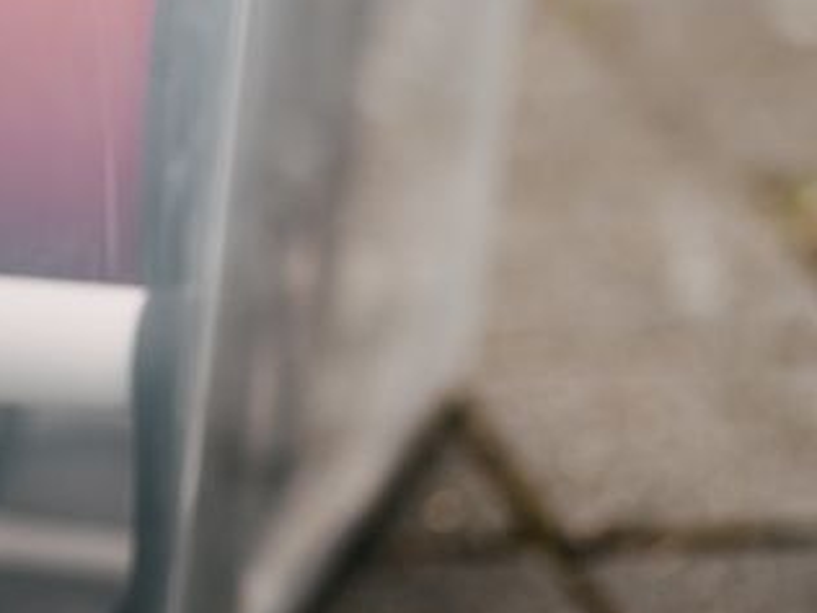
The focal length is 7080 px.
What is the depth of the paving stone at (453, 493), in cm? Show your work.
Edges: (456, 414), (456, 554)
Physical size ≈ 2.5 cm
Size in pixels = 554 - 414 = 140 px
Distance from the camera = focal length * physical size / size in pixels = 7080 * 2.5 / 140 = 126.4 cm
